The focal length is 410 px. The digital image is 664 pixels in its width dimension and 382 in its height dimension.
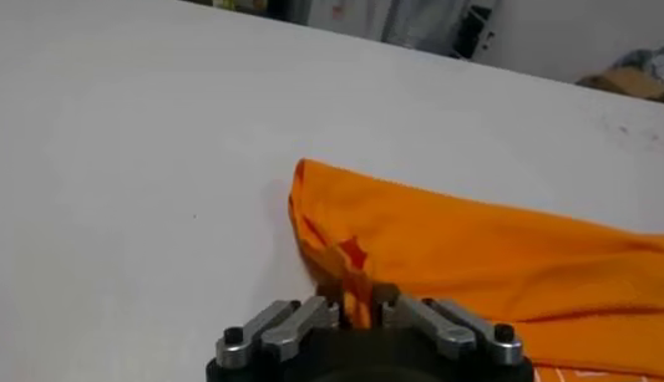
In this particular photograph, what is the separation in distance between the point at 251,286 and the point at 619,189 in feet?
1.31

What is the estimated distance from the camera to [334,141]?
361 millimetres

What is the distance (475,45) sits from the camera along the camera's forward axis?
69.02 inches

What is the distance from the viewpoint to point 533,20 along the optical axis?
2.00 m

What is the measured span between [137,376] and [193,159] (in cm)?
16.0

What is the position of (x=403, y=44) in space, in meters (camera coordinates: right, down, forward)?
(0.348, -0.718, 1.999)

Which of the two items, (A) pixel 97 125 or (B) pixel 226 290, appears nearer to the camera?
(B) pixel 226 290

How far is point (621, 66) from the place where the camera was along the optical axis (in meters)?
2.17

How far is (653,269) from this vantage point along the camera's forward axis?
0.29 metres

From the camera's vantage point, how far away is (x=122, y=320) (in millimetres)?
192

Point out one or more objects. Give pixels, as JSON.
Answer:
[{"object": "orange cloth", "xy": [356, 260]}]

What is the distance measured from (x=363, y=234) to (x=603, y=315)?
171 mm

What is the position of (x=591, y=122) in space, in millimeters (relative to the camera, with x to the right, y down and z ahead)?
(358, -94, 558)

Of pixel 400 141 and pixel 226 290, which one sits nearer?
pixel 226 290

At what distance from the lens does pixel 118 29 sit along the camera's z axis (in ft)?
1.44

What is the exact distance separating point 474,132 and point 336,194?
9.09 inches

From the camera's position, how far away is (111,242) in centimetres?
22.5

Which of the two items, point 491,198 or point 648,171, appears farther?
point 648,171
